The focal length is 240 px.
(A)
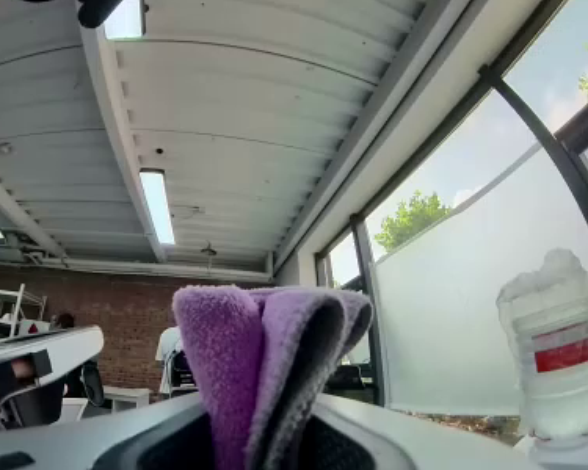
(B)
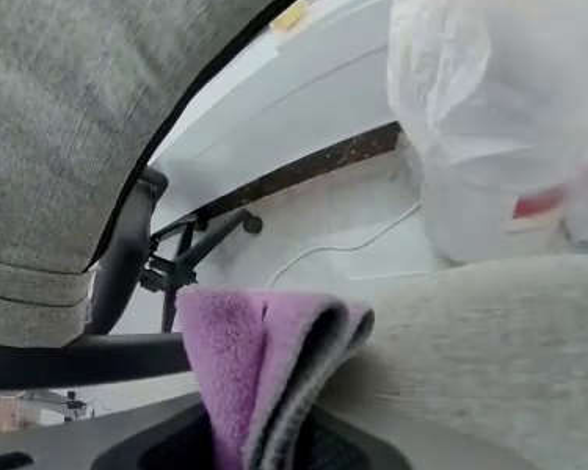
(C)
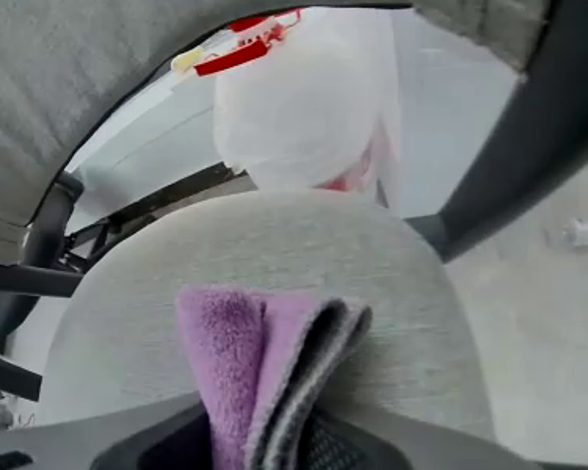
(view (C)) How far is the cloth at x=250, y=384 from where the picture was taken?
0.07 m
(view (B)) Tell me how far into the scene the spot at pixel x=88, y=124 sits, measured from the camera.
0.08 m
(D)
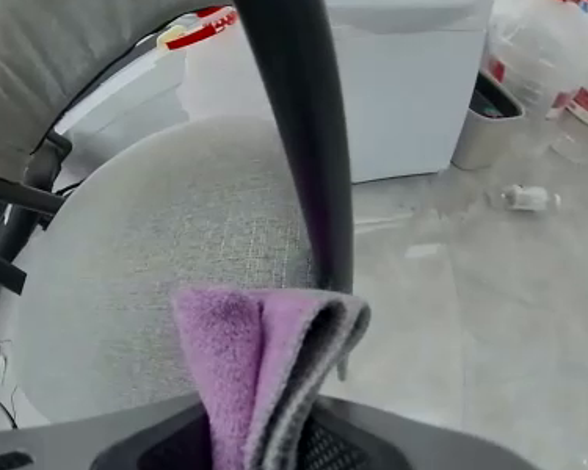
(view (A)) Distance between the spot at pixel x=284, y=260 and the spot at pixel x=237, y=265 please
0.94 m
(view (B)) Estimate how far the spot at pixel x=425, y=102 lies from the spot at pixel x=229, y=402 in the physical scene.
0.27 m
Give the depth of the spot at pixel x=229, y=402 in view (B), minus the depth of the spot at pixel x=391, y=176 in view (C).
-0.43 m
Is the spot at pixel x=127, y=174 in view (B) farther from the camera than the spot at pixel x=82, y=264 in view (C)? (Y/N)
N
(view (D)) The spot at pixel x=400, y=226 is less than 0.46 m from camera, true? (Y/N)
N
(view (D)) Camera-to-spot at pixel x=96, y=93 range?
0.82 m
